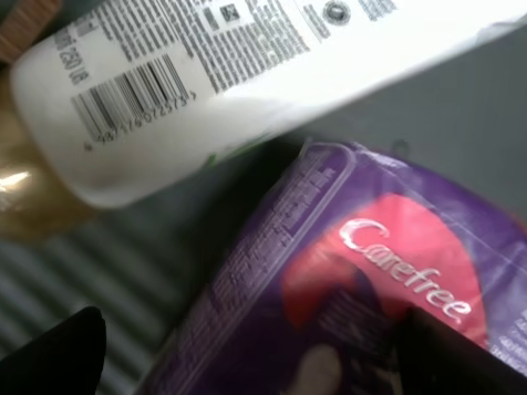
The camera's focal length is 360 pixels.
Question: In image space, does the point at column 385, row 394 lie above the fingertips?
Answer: no

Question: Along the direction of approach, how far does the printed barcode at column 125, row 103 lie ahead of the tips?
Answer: 19 mm

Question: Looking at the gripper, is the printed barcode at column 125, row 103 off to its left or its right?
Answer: left

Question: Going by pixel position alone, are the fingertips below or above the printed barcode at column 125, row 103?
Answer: below

